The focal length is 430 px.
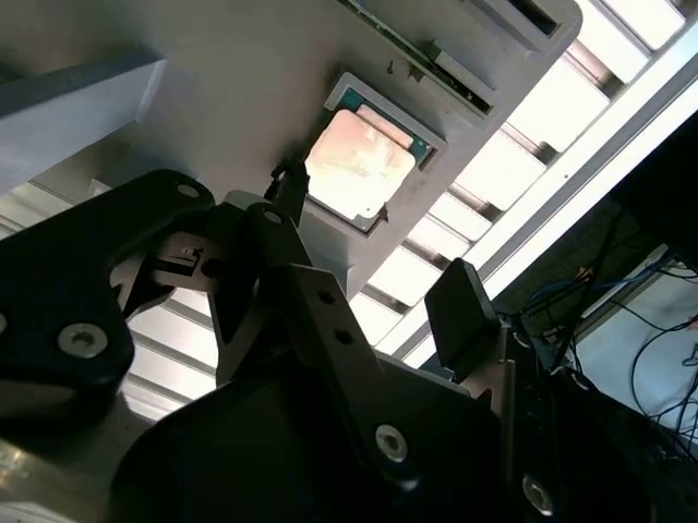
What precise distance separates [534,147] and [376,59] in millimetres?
91

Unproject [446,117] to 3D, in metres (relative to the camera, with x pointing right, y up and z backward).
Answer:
(0.046, 0.065, -0.199)

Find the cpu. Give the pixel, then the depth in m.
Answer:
(360,165), 0.197 m

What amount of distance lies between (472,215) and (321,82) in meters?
0.106

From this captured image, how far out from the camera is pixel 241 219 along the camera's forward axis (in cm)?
11.2

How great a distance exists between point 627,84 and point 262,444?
223 millimetres

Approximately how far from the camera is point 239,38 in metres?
0.184

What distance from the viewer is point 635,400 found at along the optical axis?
134.2 centimetres

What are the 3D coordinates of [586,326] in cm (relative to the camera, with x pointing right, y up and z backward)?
(65.8, -18.8, -118.2)

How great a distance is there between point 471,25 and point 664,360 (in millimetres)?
1429

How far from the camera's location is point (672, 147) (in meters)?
0.995

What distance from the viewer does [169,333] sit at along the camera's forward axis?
28.4cm

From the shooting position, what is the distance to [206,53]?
187 mm

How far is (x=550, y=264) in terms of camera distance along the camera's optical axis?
3.989 feet

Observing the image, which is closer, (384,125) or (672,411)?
(384,125)

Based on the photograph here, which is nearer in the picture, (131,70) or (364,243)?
(131,70)

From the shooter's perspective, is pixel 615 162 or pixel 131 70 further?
pixel 615 162

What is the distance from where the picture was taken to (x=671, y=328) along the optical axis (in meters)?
1.174
